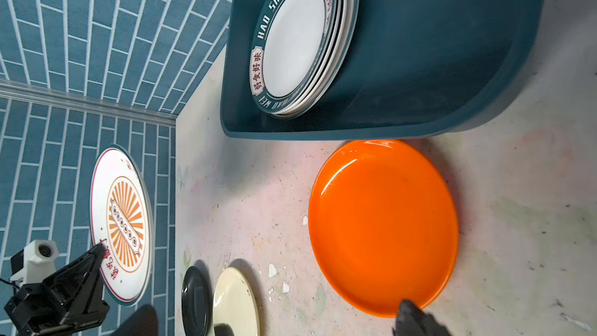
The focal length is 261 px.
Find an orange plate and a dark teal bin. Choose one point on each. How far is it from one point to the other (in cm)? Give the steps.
Orange plate: pixel (382, 229), depth: about 24.6 cm
Dark teal bin: pixel (437, 24), depth: about 22.3 cm
Gap across the image: about 17.3 cm
Depth gap = 24.6 - 22.3 = 2.3 cm
Total distance = sqrt(gap across the image^2 + depth gap^2) = sqrt(17.3^2 + 2.3^2) = 17.5 cm
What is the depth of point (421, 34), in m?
0.233
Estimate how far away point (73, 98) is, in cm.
76.2
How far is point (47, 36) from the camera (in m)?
0.566
